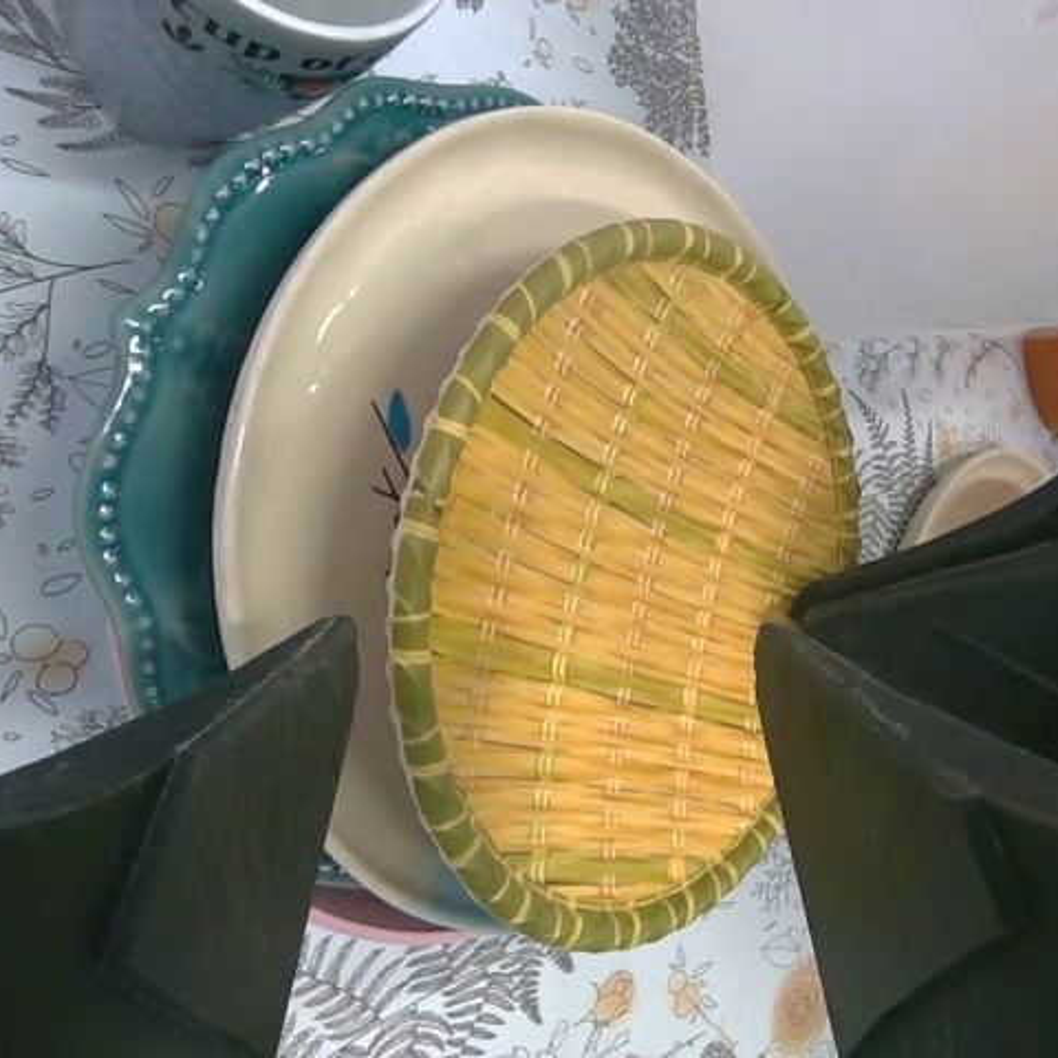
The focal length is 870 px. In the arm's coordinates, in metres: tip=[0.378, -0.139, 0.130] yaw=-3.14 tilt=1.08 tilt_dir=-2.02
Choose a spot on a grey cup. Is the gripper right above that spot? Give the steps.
Grey cup: at (186, 71)
Spot straight below the gripper: (446, 629)
Offset right in the image ≈ -0.050 m
Offset up in the image ≈ 0.106 m
Image right, in the arm's axes = (cos(yaw), sin(yaw)) = (cos(-3.14), sin(-3.14)) = (-1.000, -0.002)
Image up, in the arm's axes = (-sin(yaw), cos(yaw)) = (0.002, -1.000)
Move = offset right * image right + offset up * image up = -0.050 * (-1.000, -0.002) + 0.106 * (0.002, -1.000) = (0.050, -0.106) m
Goal = tip + move = (0.378, -0.139) + (0.050, -0.106) = (0.428, -0.245) m
Distance to move = sqrt(0.050^2 + (-0.106)^2) = 0.117 m
Lined up (within 0.02 m)? 0.117 >= 0.02, so no
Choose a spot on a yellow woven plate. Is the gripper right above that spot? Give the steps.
Yellow woven plate: at (631, 486)
Spot straight below the gripper: (446, 629)
Offset right in the image ≈ 0.056 m
Offset up in the image ≈ 0.034 m
Image right, in the arm's axes = (cos(yaw), sin(yaw)) = (cos(-3.14), sin(-3.14)) = (-1.000, -0.002)
Image up, in the arm's axes = (-sin(yaw), cos(yaw)) = (0.002, -1.000)
Move = offset right * image right + offset up * image up = 0.056 * (-1.000, -0.002) + 0.034 * (0.002, -1.000) = (-0.056, -0.034) m
Goal = tip + move = (0.378, -0.139) + (-0.056, -0.034) = (0.322, -0.173) m
Distance to move = sqrt((-0.056)^2 + (-0.034)^2) = 0.066 m
Lined up (within 0.02 m)? 0.066 >= 0.02, so no
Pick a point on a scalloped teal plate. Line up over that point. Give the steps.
Scalloped teal plate: at (258, 203)
Spot straight below the gripper: (446, 629)
Offset right in the image ≈ -0.034 m
Offset up in the image ≈ 0.086 m
Image right, in the arm's axes = (cos(yaw), sin(yaw)) = (cos(-3.14), sin(-3.14)) = (-1.000, -0.002)
Image up, in the arm's axes = (-sin(yaw), cos(yaw)) = (0.002, -1.000)
Move = offset right * image right + offset up * image up = -0.034 * (-1.000, -0.002) + 0.086 * (0.002, -1.000) = (0.034, -0.086) m
Goal = tip + move = (0.378, -0.139) + (0.034, -0.086) = (0.412, -0.225) m
Distance to move = sqrt(0.034^2 + (-0.086)^2) = 0.092 m
Lined up already (within 0.02 m)? 0.092 >= 0.02, so no
